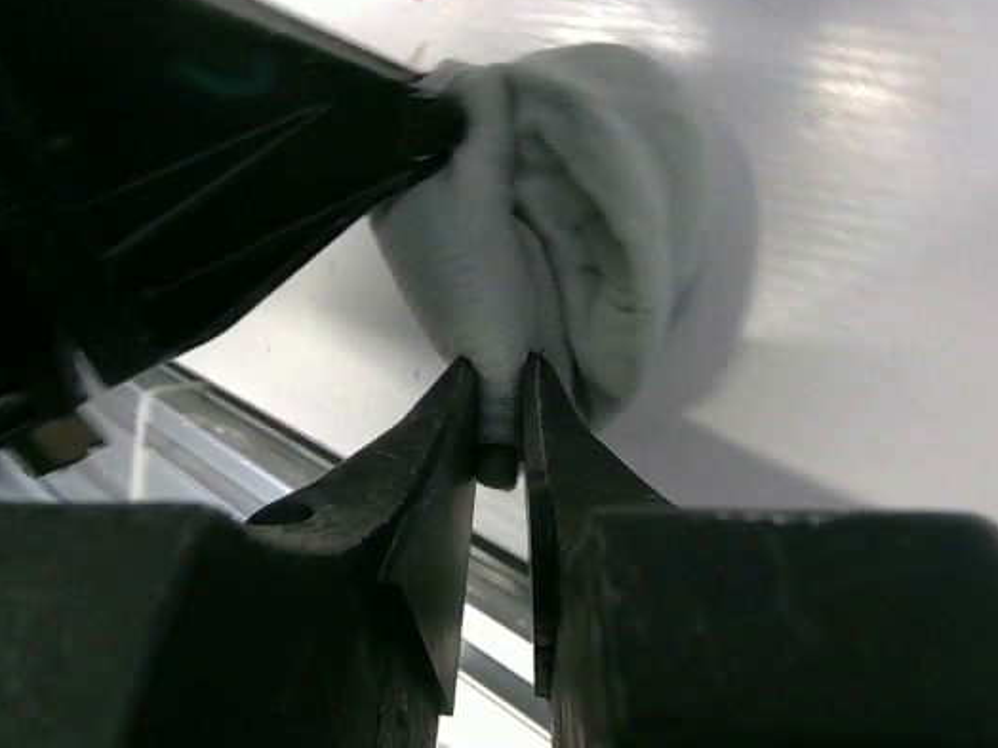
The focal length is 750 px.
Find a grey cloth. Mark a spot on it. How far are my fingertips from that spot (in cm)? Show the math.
Where the fingertips would meet: pixel (502, 380), depth ≈ 14.9 cm
Grey cloth: pixel (555, 242), depth ≈ 15.1 cm
Ahead = object depth − fingertip depth = 15.1 − 14.9 = 0.2 cm
Right of the fingertips ≈ 1.0 cm
Down from the fingertips ≈ -2.7 cm
Distance = √(ahead² + right² + down²) = √(0.2² + 1.0² + (-2.7)²) = 2.9 cm
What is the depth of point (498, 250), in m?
0.149
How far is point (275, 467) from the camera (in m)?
0.224
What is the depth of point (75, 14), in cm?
9.8
